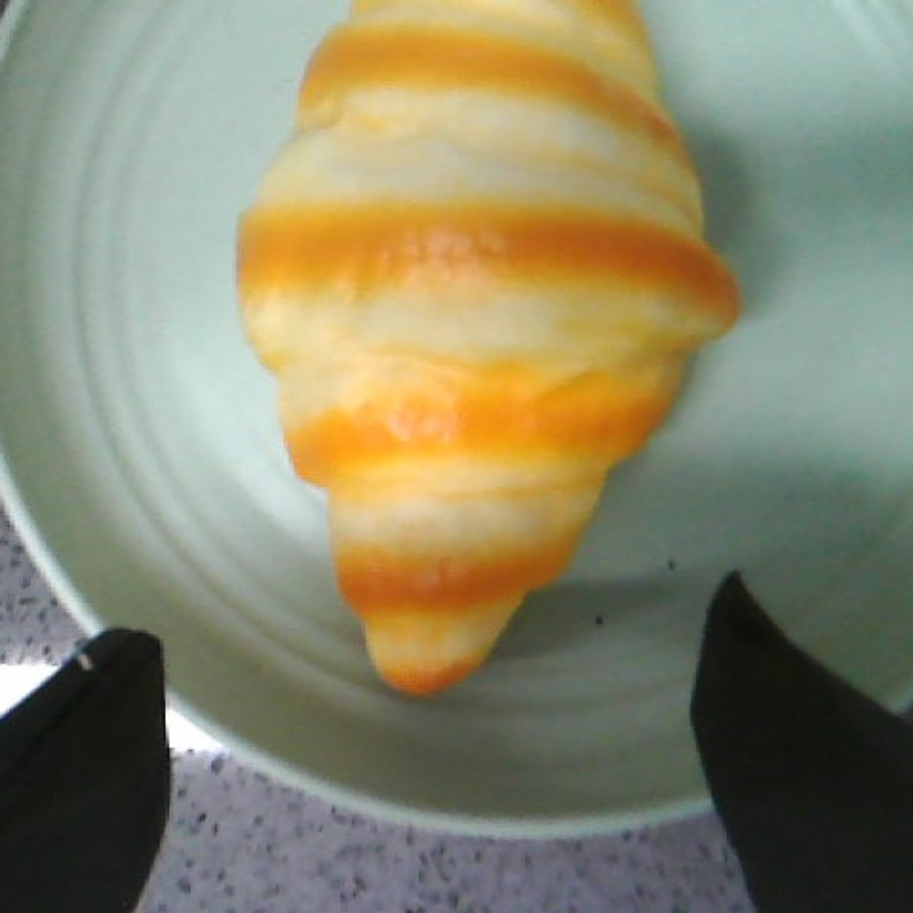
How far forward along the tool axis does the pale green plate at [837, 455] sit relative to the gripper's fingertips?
around 0.062 meters
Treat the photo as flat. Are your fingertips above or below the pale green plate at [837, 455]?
below
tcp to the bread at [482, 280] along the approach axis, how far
around 0.037 meters
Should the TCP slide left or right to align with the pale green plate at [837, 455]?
right
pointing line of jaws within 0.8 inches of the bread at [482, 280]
no
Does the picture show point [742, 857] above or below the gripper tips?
below
